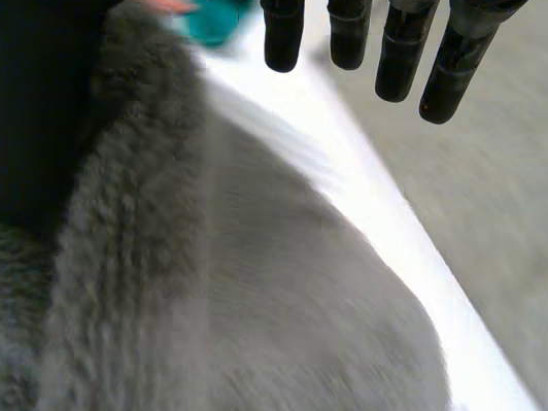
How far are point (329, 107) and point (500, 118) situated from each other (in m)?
0.27

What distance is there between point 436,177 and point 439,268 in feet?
0.57

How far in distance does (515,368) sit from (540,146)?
32.1cm

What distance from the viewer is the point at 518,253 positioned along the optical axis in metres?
0.59

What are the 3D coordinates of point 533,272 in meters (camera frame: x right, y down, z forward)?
(0.366, 0.095, 0.572)

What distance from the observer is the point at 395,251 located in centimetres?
46.8

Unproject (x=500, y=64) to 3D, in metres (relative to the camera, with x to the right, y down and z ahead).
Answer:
(0.367, -0.229, 0.663)

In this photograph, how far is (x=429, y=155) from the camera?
0.71 m

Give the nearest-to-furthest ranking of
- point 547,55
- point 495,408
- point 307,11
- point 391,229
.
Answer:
point 495,408, point 391,229, point 547,55, point 307,11

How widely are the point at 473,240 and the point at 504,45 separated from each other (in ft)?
1.06

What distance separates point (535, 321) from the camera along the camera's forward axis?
1.830 ft

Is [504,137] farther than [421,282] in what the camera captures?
Yes

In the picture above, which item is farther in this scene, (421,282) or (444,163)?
(444,163)

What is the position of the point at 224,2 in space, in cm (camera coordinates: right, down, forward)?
(-5.2, -21.3, 42.6)

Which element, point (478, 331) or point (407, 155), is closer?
point (478, 331)

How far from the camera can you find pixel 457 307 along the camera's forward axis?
1.747 ft

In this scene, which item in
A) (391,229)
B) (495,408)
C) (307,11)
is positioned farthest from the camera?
(307,11)

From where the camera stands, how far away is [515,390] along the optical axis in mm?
501

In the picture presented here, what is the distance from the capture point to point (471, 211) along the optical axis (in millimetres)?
643

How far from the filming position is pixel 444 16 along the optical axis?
74.7 cm

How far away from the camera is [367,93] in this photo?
32.11 inches

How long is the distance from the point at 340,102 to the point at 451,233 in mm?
337

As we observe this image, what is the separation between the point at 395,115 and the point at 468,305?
1.194 feet
